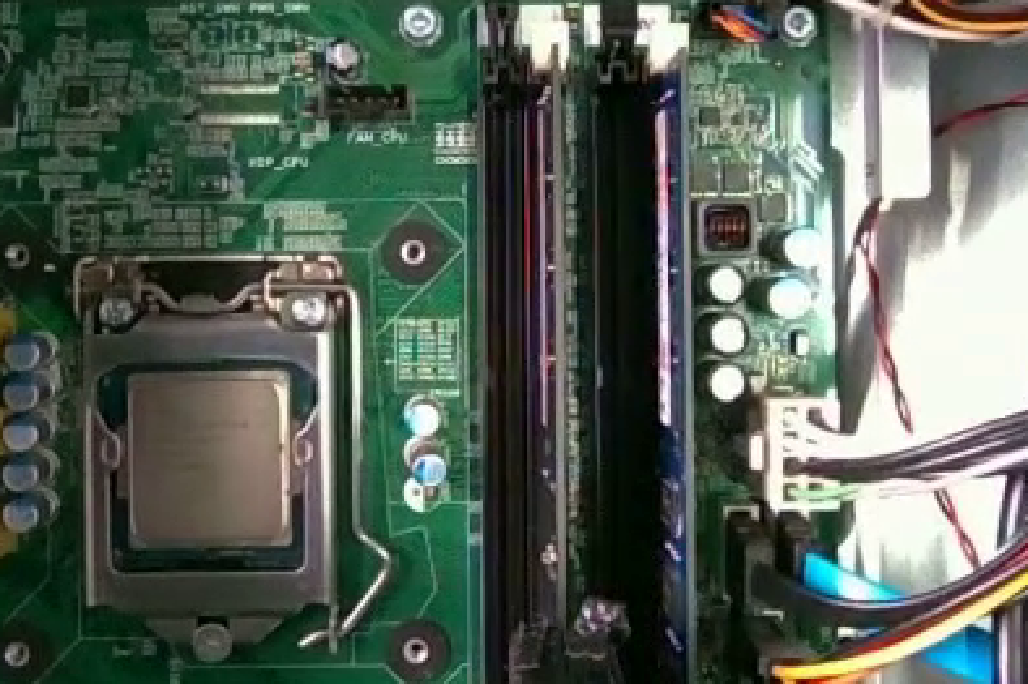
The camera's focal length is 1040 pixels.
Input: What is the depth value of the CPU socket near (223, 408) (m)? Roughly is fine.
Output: Measured from the camera, the CPU socket near (223, 408) is 0.19 metres away.
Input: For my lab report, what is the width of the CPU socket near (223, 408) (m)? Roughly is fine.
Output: In reality, the CPU socket near (223, 408) is 0.05 metres wide.
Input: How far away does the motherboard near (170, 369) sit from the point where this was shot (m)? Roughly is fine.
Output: The distance between the camera and the motherboard near (170, 369) comes out to 0.19 metres.
